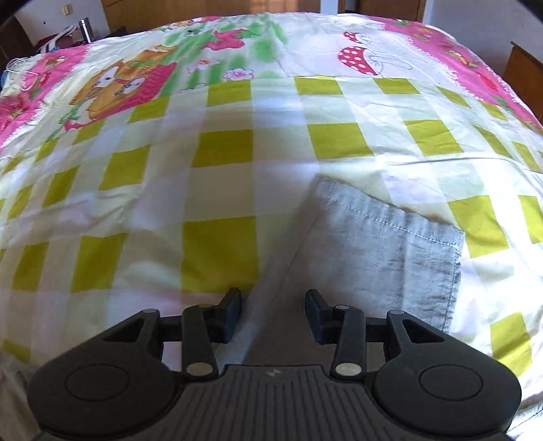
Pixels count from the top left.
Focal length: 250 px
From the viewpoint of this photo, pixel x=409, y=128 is 23 cm away.
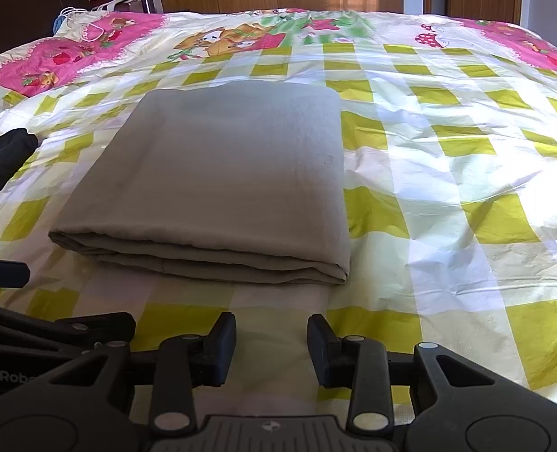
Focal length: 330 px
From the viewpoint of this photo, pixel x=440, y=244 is 21 cm away.
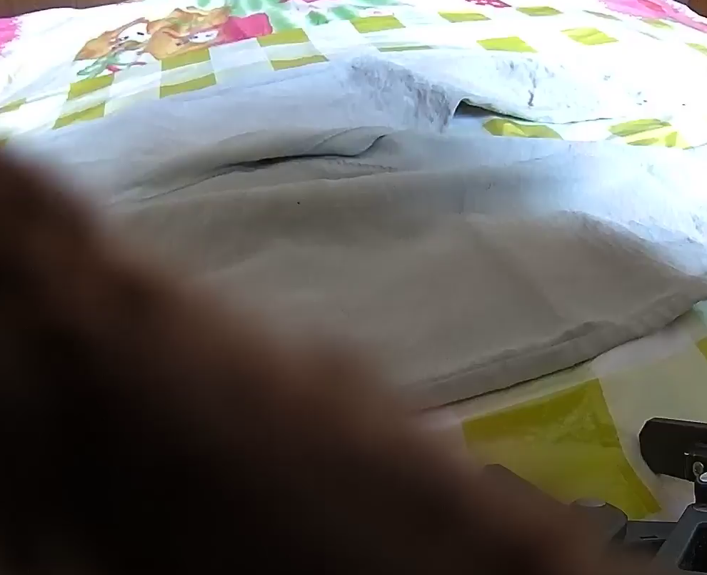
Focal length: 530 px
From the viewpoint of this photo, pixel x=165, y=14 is 78 cm away.
